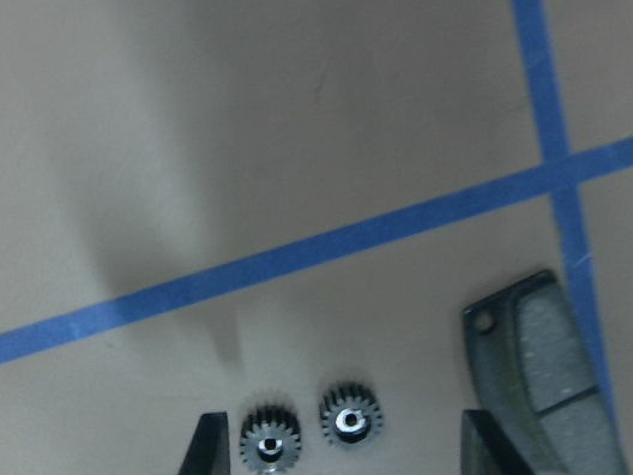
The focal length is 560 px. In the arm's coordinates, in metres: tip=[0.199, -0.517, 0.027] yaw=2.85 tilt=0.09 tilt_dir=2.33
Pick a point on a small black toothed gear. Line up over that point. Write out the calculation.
Small black toothed gear: pixel (349, 409)
Spot straight below the gripper: (327, 382)
Error right in the image ≈ 0.007 m
Error up in the image ≈ -0.009 m
Image right, in the arm's axes = (cos(yaw), sin(yaw)) = (cos(2.85), sin(2.85)) = (-0.958, 0.287)
Image up, in the arm's axes = (-sin(yaw), cos(yaw)) = (-0.287, -0.958)
Move = error right × image right + error up × image up = 0.007 × (-0.958, 0.287) + (-0.009) × (-0.287, -0.958) = (-0.004, 0.011) m
New position = tip + move = (0.199, -0.517) + (-0.004, 0.011) = (0.195, -0.506) m
Distance to move = √((-0.004)² + 0.011²) = 0.012 m
Lined up to begin with (within 0.02 m)? 0.012 < 0.02, so yes
